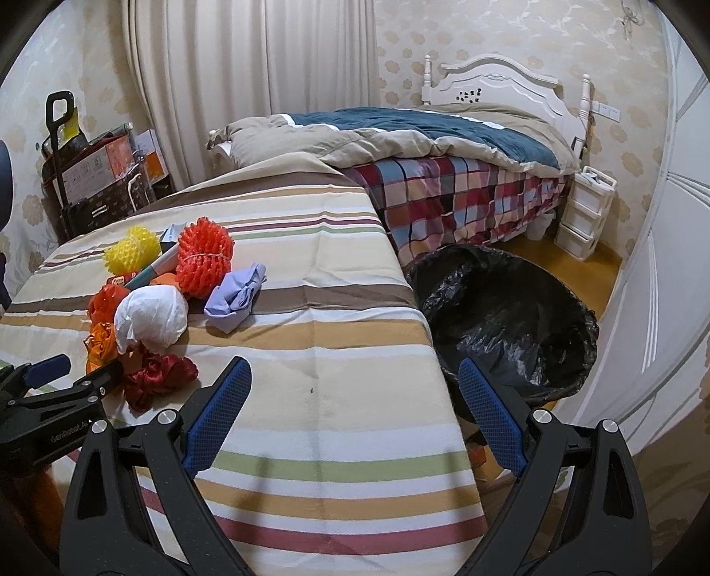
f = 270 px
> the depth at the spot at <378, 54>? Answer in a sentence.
The depth of the spot at <378, 54> is 191.0 cm.
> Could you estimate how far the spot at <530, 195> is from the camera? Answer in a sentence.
The depth of the spot at <530, 195> is 104.6 cm.
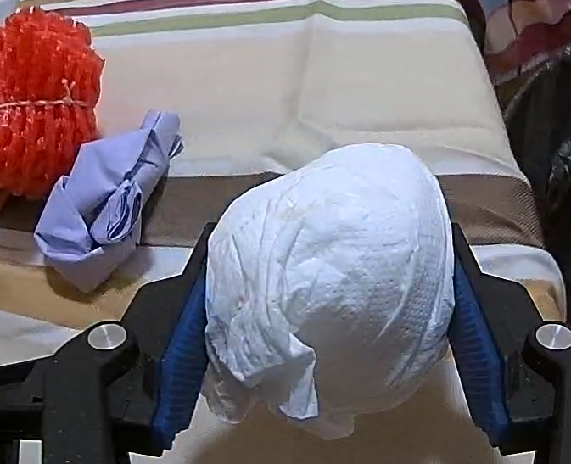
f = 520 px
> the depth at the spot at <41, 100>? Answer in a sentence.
The depth of the spot at <41, 100> is 16.5 cm.
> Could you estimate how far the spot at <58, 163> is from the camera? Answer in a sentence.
The depth of the spot at <58, 163> is 17.0 cm.
